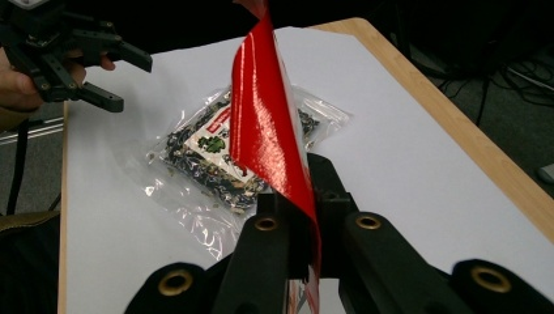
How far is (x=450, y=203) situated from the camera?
346mm

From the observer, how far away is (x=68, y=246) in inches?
12.01

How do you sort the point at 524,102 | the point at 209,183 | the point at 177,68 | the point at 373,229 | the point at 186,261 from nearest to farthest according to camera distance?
the point at 373,229 → the point at 186,261 → the point at 209,183 → the point at 177,68 → the point at 524,102

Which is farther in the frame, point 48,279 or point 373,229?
point 48,279

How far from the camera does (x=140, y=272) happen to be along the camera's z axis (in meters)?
0.290

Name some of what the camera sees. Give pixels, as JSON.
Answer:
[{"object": "red snack bag", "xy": [264, 123]}]

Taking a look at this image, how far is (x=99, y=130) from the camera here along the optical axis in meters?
0.396

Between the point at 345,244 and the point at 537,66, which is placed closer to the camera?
the point at 345,244

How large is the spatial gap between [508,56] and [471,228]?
63.37 inches

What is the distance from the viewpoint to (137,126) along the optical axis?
400 millimetres

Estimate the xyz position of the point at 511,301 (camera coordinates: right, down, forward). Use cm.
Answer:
(4.1, 2.5, 4.9)

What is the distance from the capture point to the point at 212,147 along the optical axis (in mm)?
363

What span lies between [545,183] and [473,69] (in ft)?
2.036

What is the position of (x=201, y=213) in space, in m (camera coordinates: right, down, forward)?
(-0.084, 0.064, 0.320)

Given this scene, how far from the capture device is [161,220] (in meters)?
0.324

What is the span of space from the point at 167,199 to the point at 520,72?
1967mm

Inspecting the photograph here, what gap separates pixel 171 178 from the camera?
1.129 feet

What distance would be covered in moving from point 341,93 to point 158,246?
0.336 m
